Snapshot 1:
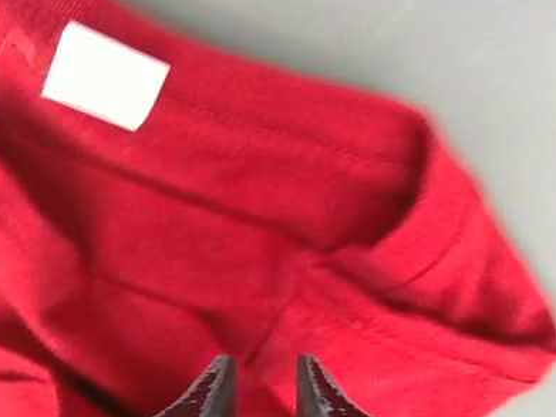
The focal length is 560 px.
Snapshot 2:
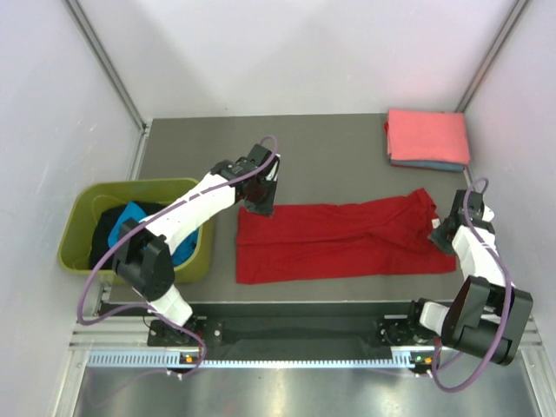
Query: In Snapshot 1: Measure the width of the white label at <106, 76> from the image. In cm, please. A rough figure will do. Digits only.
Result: 3
